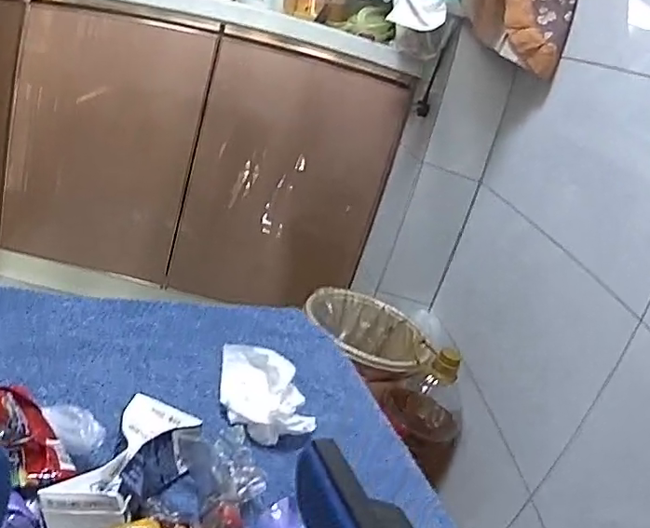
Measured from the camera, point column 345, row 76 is 1.2 m away.
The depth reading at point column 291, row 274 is 1.4 m.
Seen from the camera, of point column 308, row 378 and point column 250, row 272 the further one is point column 250, row 272.
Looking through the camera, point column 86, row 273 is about 1.4 m away.
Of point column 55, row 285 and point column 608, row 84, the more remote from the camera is point column 55, row 285.
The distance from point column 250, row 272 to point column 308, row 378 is 0.9 m.
